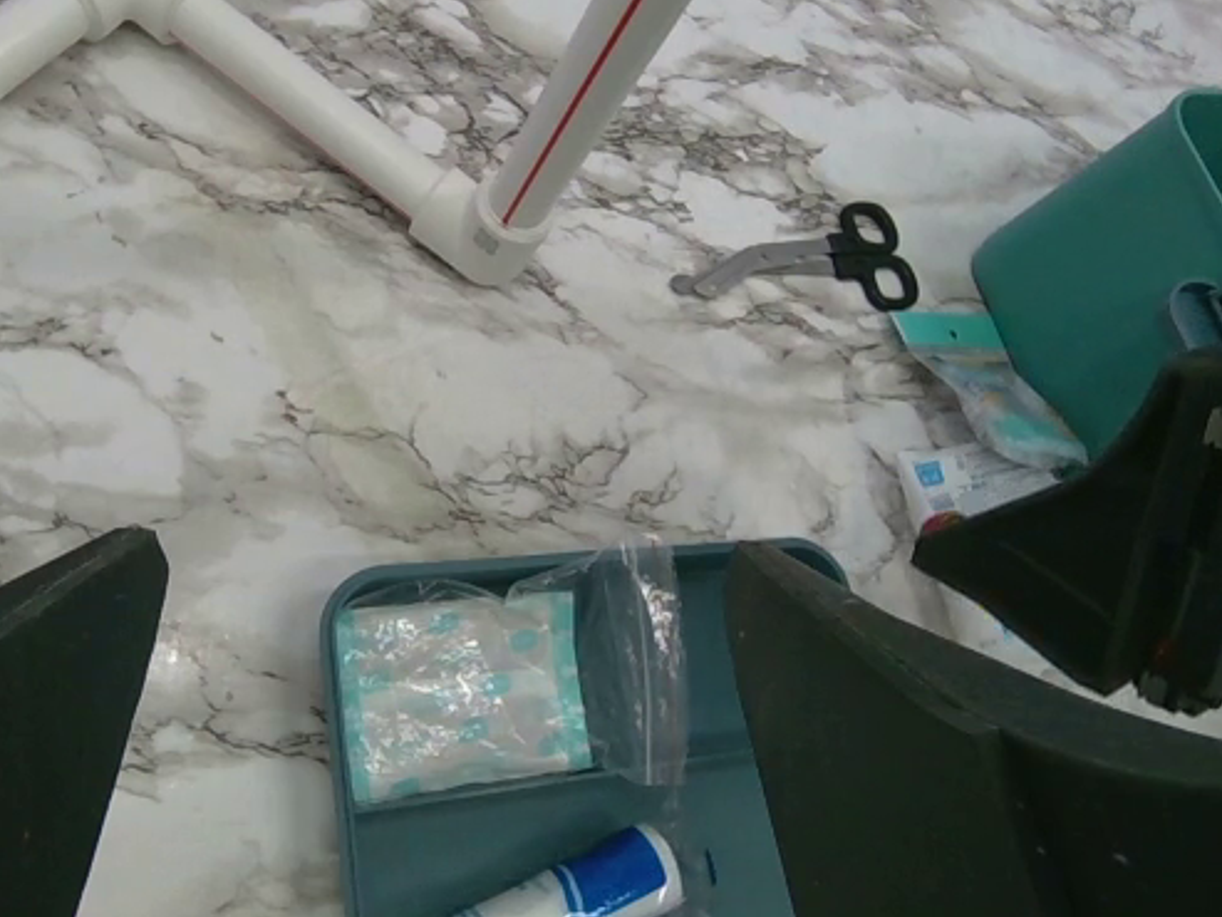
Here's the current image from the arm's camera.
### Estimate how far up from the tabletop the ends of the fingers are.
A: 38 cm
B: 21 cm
B: 21 cm

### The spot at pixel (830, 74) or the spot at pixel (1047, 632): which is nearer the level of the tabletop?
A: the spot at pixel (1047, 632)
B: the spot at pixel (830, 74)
B: the spot at pixel (830, 74)

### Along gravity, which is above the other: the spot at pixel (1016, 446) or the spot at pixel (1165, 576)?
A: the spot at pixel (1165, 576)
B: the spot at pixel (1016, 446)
A: the spot at pixel (1165, 576)

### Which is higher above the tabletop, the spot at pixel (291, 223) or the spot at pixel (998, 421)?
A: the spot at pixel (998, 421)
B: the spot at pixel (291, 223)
A: the spot at pixel (998, 421)

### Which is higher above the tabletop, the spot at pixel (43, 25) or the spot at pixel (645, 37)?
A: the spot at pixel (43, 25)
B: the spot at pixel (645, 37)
B: the spot at pixel (645, 37)

